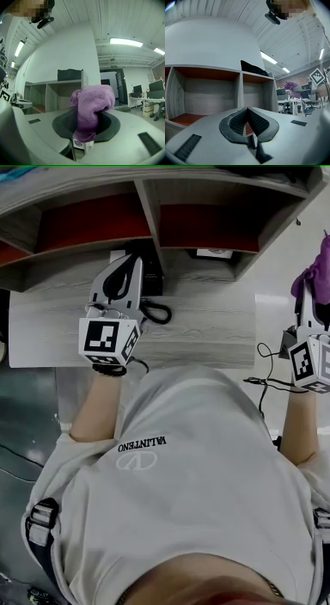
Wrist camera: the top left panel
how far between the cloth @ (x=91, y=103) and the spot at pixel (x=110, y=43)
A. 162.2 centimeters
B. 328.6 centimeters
A. 162.2 centimeters
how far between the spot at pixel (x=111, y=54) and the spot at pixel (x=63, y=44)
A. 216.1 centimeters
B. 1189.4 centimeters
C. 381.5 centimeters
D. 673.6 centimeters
A. 216.1 centimeters
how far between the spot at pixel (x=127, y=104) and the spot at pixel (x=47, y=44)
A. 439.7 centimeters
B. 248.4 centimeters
A. 439.7 centimeters
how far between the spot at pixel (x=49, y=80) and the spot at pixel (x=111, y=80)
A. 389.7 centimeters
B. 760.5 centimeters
A. 389.7 centimeters
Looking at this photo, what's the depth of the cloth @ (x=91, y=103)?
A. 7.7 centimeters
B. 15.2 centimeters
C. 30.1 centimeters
A. 7.7 centimeters
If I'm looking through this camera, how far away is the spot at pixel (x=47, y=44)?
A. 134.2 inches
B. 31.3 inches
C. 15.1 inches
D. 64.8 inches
B. 31.3 inches
